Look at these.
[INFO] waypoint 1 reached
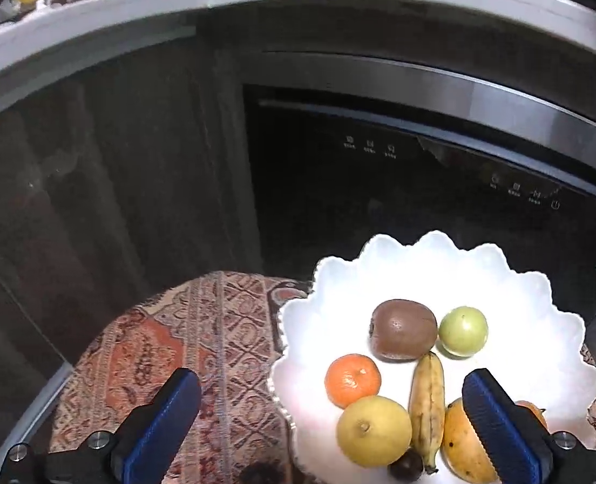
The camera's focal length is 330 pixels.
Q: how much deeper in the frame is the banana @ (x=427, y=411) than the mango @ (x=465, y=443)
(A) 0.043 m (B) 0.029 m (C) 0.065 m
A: B
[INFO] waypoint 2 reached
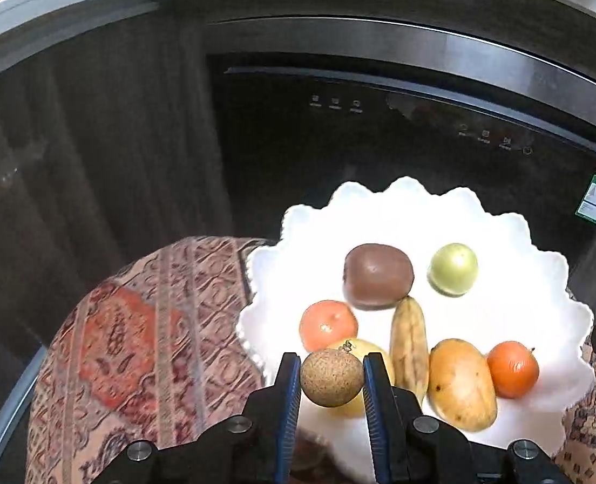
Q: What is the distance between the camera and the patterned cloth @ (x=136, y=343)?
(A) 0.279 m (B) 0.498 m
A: A
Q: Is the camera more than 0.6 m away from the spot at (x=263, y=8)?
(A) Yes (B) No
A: B
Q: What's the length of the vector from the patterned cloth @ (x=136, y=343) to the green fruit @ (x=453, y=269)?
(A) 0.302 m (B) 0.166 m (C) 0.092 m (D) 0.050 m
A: A
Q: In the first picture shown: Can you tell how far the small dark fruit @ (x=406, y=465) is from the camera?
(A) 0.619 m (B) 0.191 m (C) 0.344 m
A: B
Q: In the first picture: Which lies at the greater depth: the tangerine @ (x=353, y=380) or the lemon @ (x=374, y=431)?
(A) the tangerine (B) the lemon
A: A
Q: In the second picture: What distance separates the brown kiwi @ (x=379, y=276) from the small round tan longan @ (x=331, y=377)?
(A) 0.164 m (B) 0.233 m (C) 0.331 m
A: A
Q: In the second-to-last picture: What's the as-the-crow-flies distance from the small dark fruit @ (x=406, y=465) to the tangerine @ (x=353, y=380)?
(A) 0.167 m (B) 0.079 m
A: B
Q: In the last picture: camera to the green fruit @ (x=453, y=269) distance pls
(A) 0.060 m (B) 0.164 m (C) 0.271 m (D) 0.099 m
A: C
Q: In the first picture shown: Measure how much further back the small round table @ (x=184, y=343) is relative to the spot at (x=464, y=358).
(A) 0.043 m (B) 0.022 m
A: A
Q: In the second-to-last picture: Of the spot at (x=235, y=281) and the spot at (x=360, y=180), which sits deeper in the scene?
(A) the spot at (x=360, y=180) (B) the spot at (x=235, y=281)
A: A
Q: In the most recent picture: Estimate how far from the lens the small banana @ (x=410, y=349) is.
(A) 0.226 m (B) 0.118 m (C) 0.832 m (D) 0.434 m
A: A
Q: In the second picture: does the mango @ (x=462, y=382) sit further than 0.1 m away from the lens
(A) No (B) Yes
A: B
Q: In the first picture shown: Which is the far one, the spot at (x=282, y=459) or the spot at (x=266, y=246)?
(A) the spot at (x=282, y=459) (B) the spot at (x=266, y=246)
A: B
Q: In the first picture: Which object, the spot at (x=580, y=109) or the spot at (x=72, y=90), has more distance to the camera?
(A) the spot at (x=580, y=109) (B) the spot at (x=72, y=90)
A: B
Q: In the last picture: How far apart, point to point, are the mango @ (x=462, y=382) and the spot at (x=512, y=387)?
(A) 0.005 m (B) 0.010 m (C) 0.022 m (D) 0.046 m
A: D
